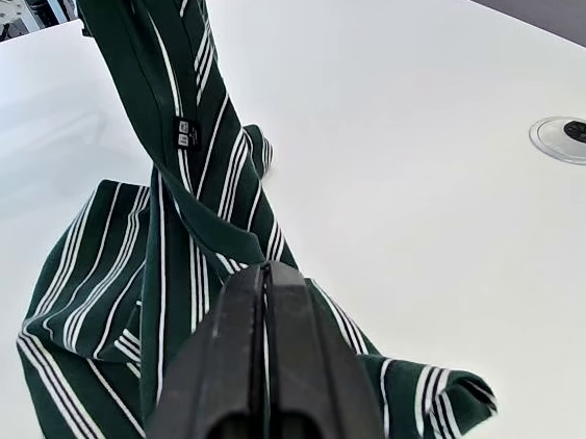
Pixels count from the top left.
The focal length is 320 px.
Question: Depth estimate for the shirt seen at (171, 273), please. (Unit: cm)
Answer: 16.9 centimeters or so.

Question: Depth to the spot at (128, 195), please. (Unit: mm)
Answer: Roughly 254 millimeters.

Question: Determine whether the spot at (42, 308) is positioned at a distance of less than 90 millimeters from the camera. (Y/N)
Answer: N

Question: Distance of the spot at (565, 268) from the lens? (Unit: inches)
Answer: Depth: 7.8 inches.

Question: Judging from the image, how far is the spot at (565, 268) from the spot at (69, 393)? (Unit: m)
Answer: Estimated: 0.293 meters.

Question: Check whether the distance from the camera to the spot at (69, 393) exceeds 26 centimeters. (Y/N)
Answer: N

